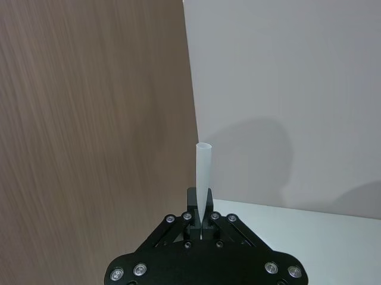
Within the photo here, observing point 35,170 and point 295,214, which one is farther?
point 295,214

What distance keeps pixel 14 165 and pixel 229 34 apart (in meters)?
0.540

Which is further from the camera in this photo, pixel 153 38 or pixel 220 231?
pixel 153 38

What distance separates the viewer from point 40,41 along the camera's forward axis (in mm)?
289

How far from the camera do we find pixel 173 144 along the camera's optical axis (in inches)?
23.53

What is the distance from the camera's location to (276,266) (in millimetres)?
105

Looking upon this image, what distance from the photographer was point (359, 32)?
487mm

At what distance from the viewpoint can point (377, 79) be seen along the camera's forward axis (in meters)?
0.503

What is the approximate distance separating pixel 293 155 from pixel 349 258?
26.2cm

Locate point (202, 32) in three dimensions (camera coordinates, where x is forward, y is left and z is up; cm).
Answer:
(62.0, -3.4, 29.6)

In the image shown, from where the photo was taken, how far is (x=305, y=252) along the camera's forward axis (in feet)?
1.691

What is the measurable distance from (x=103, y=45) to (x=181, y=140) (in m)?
0.318

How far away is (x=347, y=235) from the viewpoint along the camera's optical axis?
553mm

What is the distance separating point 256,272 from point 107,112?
353 mm

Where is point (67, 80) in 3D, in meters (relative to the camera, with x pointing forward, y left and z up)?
(0.324, 0.171, 0.089)

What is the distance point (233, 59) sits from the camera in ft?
2.014

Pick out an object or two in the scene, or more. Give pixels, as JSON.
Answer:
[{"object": "straw", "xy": [204, 169]}]

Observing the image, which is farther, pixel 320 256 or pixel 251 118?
pixel 251 118
